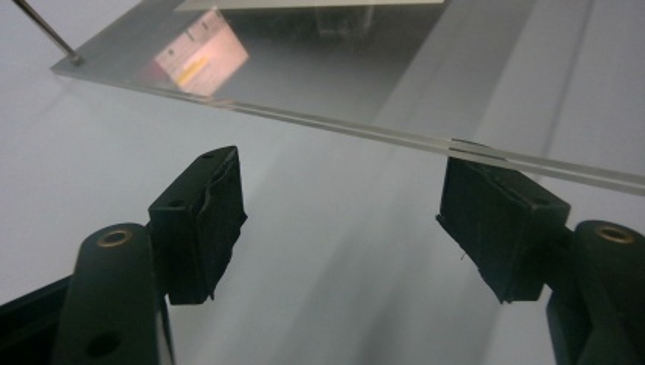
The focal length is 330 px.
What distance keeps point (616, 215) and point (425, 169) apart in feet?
0.255

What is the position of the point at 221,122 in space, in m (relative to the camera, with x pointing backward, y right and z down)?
(-0.187, -0.058, -0.034)

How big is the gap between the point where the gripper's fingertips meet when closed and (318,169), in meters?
0.055

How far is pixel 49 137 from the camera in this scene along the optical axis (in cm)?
19.5

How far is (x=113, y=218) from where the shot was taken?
160 mm

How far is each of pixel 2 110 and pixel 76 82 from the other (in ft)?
0.156

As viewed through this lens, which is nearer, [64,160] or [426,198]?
[426,198]

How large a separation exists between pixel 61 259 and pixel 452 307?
0.562 feet

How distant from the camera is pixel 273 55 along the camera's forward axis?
216 millimetres

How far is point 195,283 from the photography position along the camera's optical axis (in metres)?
0.077

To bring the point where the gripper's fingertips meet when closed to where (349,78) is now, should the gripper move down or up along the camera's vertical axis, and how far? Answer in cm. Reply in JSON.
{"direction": "up", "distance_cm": 5.8}

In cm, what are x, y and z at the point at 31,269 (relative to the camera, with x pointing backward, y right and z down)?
(-15.0, -13.3, 4.0)

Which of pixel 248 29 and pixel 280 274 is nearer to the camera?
pixel 280 274

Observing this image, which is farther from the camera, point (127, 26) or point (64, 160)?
point (127, 26)

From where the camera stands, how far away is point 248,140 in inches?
6.98

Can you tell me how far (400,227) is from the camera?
0.463 ft

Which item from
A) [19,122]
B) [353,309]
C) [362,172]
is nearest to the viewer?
[353,309]

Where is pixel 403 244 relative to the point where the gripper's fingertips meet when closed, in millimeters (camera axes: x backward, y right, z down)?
(-29, 29, 30)

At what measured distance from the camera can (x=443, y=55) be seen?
0.649ft

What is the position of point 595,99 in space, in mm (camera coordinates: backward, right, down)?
(-168, 140, -43)

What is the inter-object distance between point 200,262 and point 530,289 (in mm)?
76

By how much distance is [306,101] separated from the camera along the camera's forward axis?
190mm

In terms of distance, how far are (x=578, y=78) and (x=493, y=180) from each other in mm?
147

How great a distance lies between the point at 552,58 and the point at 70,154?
280 millimetres

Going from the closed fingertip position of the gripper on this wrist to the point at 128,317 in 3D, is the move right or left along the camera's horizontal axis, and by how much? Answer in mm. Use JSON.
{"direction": "left", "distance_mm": 36}

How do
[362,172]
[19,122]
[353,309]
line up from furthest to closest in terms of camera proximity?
1. [19,122]
2. [362,172]
3. [353,309]

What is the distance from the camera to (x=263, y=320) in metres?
0.126
